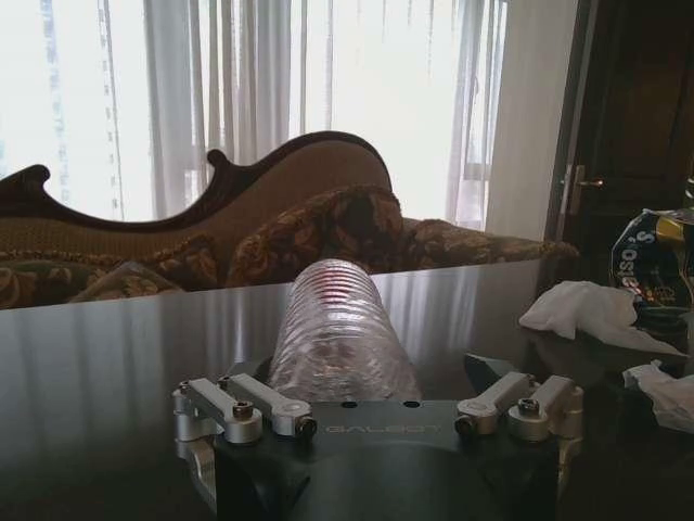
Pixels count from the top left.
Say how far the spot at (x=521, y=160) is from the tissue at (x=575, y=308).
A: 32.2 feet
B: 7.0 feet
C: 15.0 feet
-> B
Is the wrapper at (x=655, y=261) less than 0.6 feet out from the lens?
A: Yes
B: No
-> B
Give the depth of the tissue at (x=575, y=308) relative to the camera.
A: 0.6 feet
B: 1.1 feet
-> B
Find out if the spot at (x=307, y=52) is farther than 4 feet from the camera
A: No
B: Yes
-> B
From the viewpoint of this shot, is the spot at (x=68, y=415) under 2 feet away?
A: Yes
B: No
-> A
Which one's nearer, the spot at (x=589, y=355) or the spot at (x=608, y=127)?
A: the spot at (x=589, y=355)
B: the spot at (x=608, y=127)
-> A
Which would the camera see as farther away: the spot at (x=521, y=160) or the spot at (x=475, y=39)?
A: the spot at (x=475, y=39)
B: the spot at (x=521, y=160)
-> A
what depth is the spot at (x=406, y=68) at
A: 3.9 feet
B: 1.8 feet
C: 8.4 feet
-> C
